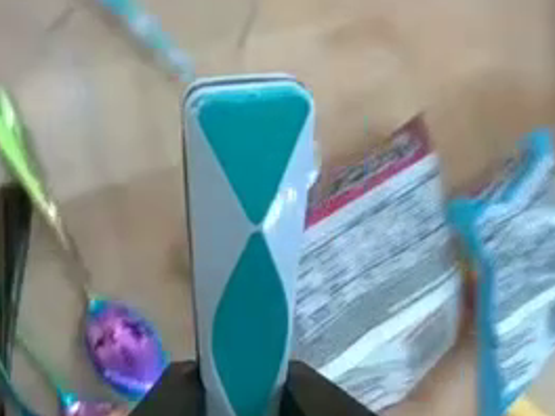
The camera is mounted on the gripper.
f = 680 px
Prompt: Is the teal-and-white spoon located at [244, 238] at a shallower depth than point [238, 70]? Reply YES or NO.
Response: YES

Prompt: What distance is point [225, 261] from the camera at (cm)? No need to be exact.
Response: 8 cm

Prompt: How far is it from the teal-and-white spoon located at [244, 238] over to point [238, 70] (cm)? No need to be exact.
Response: 24 cm

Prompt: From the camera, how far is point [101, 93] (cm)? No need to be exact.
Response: 27 cm

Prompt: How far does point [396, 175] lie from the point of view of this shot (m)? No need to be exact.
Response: 0.33 m

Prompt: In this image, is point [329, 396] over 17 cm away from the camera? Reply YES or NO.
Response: NO

